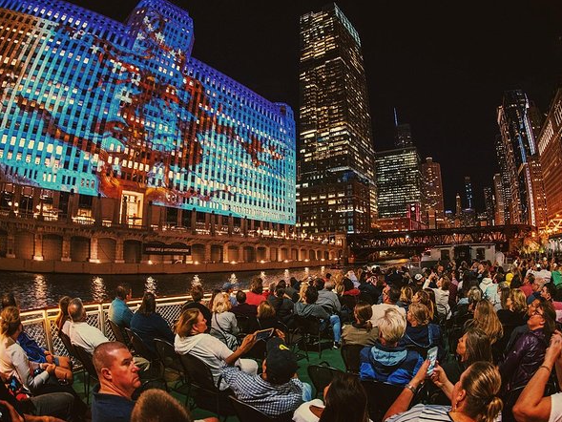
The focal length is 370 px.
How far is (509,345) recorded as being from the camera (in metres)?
5.40

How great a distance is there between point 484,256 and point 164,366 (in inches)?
1912

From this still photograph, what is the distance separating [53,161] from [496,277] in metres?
86.8

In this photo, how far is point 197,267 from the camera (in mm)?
71850

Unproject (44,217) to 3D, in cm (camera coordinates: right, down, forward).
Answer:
(-3540, 95, 5564)

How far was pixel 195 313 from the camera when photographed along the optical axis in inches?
210

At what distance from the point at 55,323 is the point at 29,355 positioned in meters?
2.10

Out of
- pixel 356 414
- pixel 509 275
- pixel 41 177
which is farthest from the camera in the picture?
pixel 41 177

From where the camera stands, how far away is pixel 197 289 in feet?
29.2

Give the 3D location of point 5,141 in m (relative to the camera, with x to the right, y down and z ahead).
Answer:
(-55.75, -13.96, 75.33)

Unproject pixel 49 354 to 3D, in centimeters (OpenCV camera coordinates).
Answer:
(-371, 230, 594)

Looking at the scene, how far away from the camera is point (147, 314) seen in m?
7.00

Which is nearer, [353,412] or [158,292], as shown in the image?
[353,412]

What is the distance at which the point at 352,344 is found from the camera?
588cm

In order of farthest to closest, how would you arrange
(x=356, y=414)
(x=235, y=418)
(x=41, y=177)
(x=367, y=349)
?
1. (x=41, y=177)
2. (x=235, y=418)
3. (x=367, y=349)
4. (x=356, y=414)

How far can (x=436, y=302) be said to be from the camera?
35.2 feet

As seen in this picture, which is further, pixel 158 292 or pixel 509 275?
pixel 158 292

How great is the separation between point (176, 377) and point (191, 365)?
235cm

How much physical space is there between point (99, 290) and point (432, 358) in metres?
42.2

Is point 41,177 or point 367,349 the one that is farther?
point 41,177

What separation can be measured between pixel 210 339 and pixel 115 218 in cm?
7919

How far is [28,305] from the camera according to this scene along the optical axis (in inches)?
1126

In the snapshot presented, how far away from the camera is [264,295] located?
11202 millimetres
